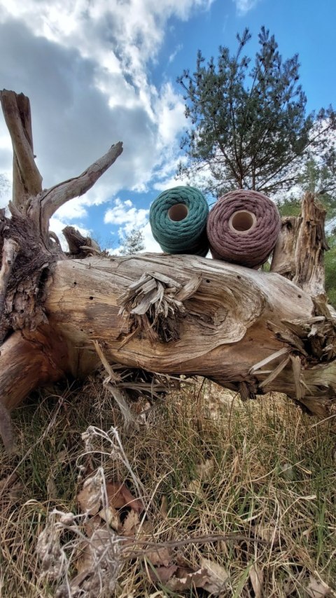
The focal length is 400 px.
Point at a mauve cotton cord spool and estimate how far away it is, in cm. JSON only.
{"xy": [243, 227], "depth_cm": 81.4}
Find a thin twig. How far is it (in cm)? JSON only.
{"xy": [188, 542], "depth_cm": 52.1}
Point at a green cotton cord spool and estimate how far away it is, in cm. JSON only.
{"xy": [180, 221], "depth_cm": 80.8}
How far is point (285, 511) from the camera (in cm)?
68.2
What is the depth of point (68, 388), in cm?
97.7
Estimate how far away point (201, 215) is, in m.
0.808
